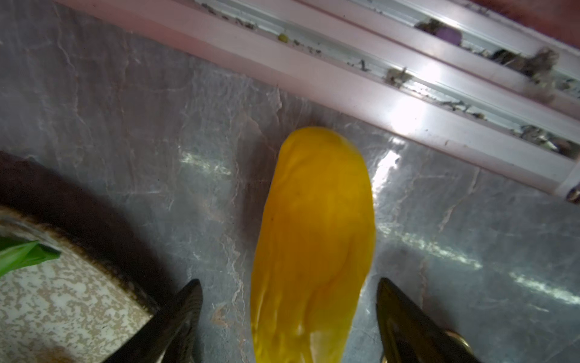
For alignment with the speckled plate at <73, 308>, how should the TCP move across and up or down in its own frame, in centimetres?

13.5 cm to the left, 3.8 cm down

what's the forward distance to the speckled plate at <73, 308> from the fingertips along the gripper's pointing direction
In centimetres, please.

about 1.7 cm

